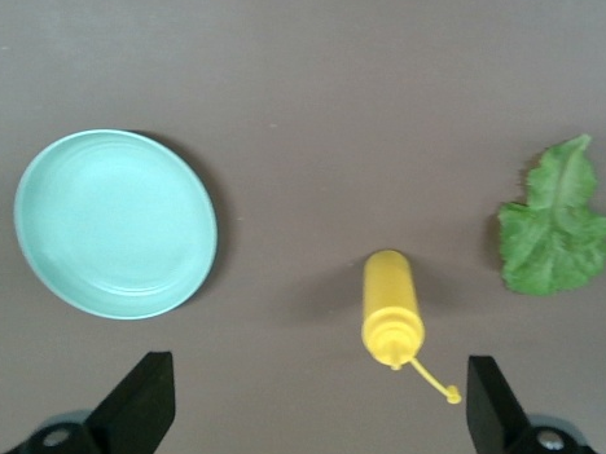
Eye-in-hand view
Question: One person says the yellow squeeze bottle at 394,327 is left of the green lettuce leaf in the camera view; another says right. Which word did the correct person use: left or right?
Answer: left

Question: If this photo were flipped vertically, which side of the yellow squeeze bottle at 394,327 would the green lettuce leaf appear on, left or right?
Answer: right

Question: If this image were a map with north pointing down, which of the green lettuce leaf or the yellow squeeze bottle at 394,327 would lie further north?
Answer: the yellow squeeze bottle

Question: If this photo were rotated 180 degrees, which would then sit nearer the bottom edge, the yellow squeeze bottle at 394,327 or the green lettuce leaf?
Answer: the green lettuce leaf

